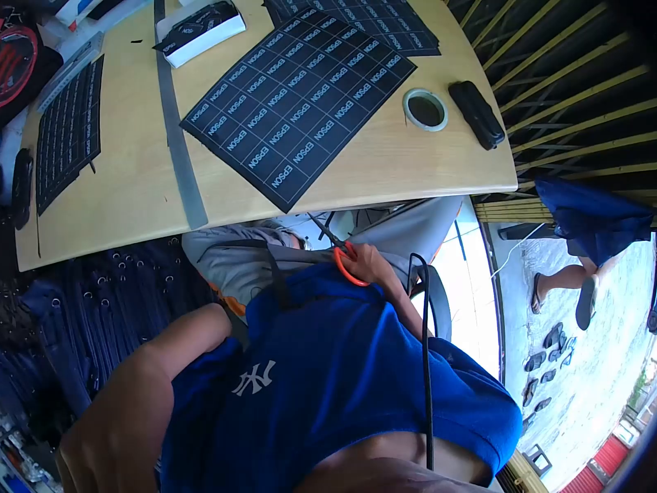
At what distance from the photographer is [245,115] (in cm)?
28.9

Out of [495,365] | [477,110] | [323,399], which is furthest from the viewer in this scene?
[495,365]

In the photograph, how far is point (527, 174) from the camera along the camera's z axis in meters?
0.649

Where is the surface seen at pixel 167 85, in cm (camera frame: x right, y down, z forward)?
(-24.6, -25.9, 27.6)

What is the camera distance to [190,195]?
11.60 inches

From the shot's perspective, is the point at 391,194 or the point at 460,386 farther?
the point at 391,194

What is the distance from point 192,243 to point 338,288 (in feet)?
1.339

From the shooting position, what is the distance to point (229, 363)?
0.246m

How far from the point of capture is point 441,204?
557 mm

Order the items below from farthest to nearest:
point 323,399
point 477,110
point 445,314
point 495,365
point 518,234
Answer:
point 495,365
point 518,234
point 445,314
point 477,110
point 323,399

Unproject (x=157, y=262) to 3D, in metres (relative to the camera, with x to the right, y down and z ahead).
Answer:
(-0.571, 0.053, 0.707)

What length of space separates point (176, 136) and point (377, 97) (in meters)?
0.285

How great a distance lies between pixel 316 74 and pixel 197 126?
179 millimetres

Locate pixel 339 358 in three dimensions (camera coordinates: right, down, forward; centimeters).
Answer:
(1.2, 10.7, 22.5)

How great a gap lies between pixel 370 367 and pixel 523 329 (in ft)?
5.054

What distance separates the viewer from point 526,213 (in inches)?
29.05

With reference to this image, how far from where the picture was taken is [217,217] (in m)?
0.301

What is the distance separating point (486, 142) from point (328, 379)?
1.180 ft

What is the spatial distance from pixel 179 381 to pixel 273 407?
105mm

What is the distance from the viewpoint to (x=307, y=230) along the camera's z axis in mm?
1021

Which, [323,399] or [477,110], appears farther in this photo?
[477,110]

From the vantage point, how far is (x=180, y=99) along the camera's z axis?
0.283 meters
